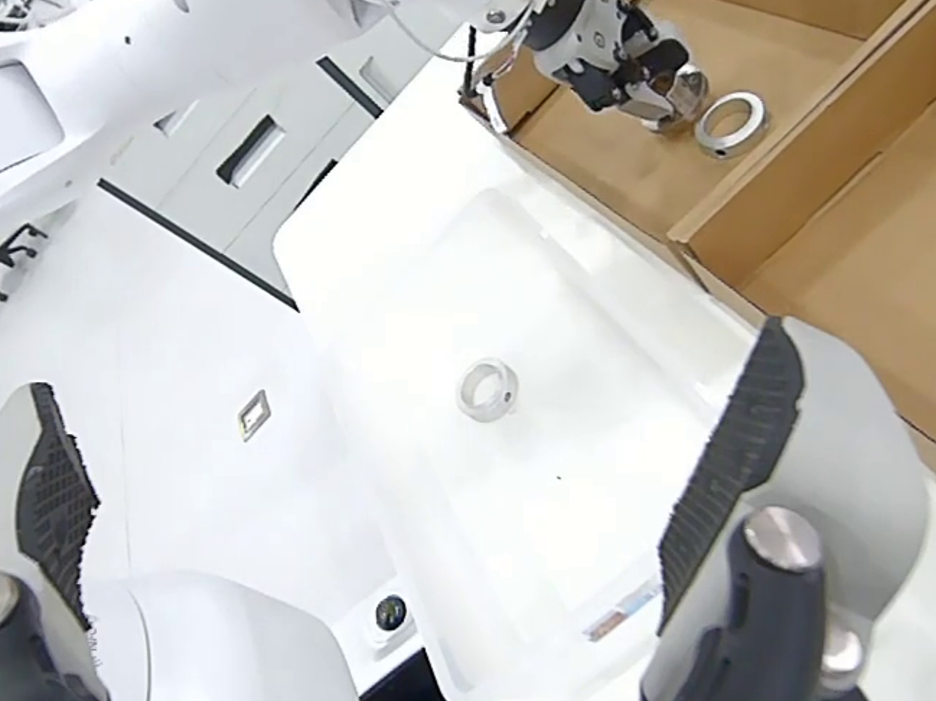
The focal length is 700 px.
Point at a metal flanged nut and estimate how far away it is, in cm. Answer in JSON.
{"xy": [720, 146], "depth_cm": 49.0}
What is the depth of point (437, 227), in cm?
69.3
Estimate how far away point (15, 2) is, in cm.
490.4
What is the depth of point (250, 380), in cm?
224.7
